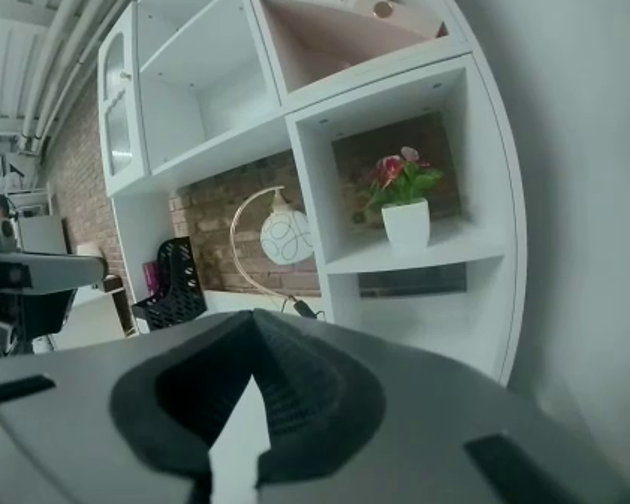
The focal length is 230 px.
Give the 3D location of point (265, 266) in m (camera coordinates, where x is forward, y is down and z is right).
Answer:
(0.785, 0.055, -0.169)

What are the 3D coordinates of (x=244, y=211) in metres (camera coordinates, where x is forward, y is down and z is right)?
(0.748, -0.137, -0.241)

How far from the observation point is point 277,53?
11.00 inches

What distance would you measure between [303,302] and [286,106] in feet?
1.389

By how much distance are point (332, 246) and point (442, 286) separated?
33.2cm

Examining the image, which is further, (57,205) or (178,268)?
(57,205)

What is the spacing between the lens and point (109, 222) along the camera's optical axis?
1.118m

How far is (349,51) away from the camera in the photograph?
36.5cm

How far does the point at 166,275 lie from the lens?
70.1cm

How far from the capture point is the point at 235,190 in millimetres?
733

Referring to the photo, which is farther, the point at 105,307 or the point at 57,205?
the point at 57,205

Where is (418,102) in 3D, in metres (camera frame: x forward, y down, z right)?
(0.340, -0.245, 0.194)

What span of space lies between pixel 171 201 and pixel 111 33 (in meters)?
0.749

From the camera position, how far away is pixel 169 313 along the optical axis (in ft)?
2.181

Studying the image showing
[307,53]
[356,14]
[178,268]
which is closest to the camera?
[356,14]

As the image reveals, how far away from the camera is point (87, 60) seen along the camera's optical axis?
712mm

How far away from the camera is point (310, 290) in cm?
75.4

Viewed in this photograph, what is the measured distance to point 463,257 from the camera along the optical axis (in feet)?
0.987

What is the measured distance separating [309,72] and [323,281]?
17.01 inches

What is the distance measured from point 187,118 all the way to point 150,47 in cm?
27.7

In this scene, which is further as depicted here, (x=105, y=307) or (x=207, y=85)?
(x=105, y=307)

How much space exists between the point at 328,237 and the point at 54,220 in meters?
2.942

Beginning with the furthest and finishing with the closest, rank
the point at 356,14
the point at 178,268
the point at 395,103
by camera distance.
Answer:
the point at 178,268
the point at 395,103
the point at 356,14
